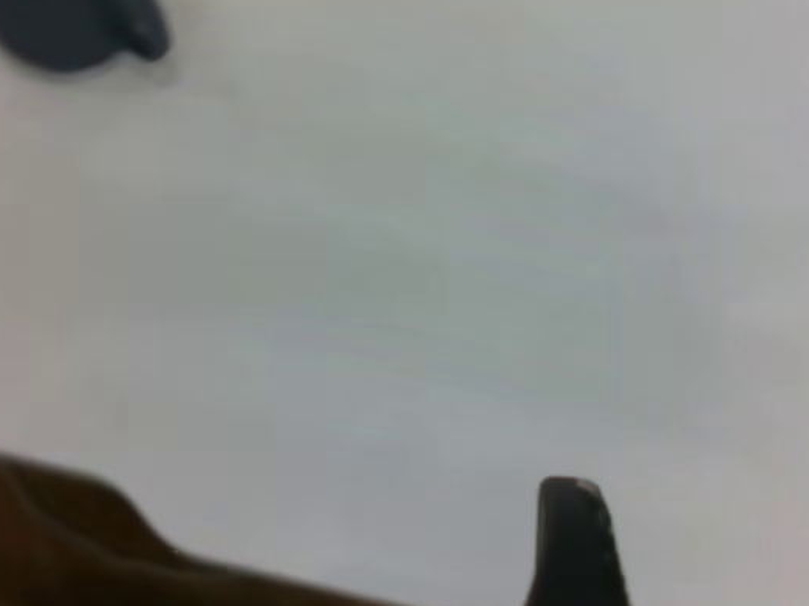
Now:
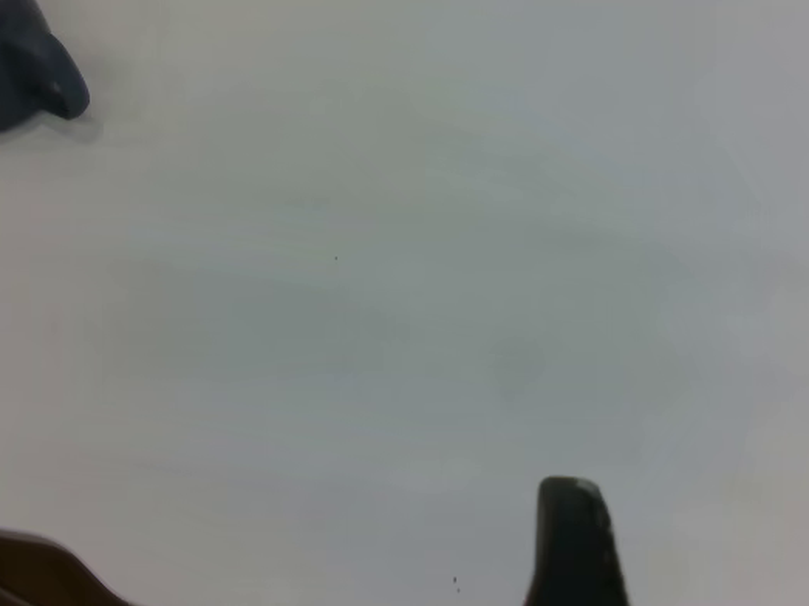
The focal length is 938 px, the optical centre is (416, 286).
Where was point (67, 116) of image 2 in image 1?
[148, 58]
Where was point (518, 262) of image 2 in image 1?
[590, 241]
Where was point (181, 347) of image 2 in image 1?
[245, 299]
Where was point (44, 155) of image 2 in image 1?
[124, 96]
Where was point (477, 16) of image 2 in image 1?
out of view
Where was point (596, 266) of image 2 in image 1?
[670, 252]
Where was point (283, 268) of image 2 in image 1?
[351, 228]
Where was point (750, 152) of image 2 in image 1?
out of view
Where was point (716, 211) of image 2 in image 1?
[802, 205]
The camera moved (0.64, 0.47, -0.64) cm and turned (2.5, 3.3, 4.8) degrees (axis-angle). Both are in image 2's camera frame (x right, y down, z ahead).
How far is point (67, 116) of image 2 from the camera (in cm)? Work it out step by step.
Match in image 1: (148, 58)
Lens distortion: small
Corrected for the turn = (148, 58) rotated by (-2.5, -3.3, -4.8) degrees = (75, 123)
Parallax in x = 75 - 67 = 8 px, too small to triangulate
Depth by eye ≈ 55.8 cm
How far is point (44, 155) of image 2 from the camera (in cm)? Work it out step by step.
Match in image 1: (124, 96)
Lens distortion: small
Corrected for the turn = (124, 96) rotated by (-2.5, -3.3, -4.8) degrees = (53, 162)
Parallax in x = 53 - 44 = 9 px, too small to triangulate
Depth by eye ≈ 55.6 cm
